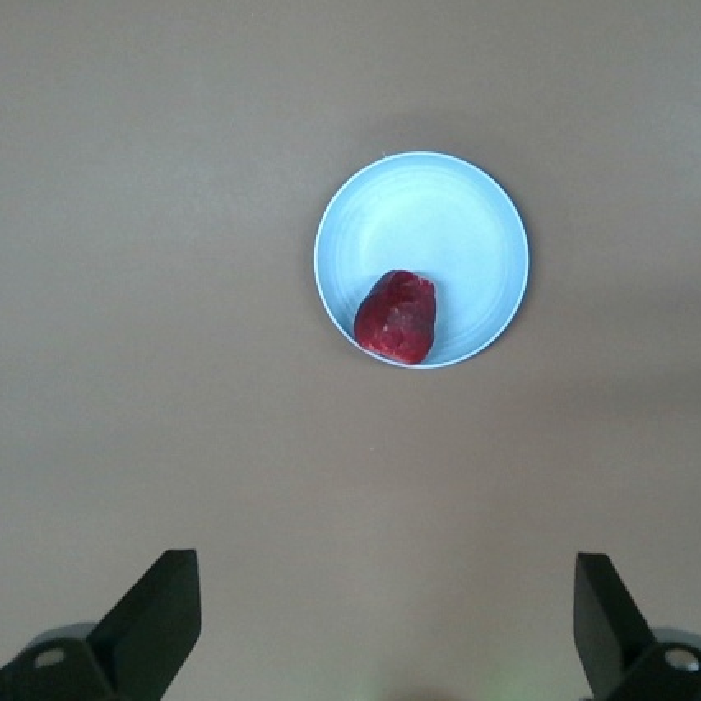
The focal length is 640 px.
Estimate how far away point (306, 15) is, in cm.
58.0
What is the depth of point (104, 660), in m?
0.113
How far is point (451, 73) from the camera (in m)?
0.583
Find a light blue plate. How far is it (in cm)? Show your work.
Pixel: (427, 214)
Edges: (315, 260), (527, 260)
Size in the image = 527 - 315 = 212 px
Actual size ≈ 19.9 cm
Depth = focal length × actual size / size in the image = 640 × 19.9 / 212 = 60.1 cm
